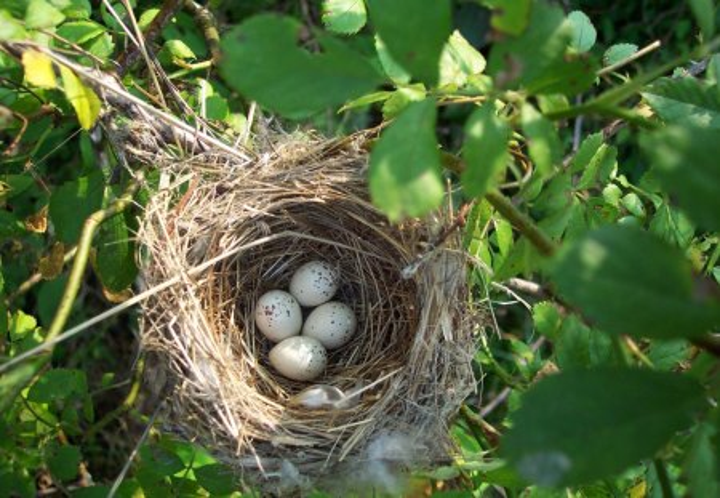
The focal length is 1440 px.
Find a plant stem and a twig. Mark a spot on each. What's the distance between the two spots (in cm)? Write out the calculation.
Plant stem: at (85, 257), depth: about 41.4 cm
Twig: at (138, 103), depth: about 42.2 cm
Difference across the image: about 4.7 cm
Depth difference = 42.2 - 41.4 = 0.8 cm
Straight-line distance = sqrt(difference across the image^2 + depth difference^2) = sqrt(4.7^2 + 0.8^2) = 4.8 cm
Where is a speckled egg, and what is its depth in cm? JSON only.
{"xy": [300, 357], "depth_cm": 51.1}
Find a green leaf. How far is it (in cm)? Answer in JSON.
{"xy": [597, 423], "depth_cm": 29.6}
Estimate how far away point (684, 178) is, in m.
0.292
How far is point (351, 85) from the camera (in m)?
0.322
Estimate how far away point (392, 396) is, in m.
0.458
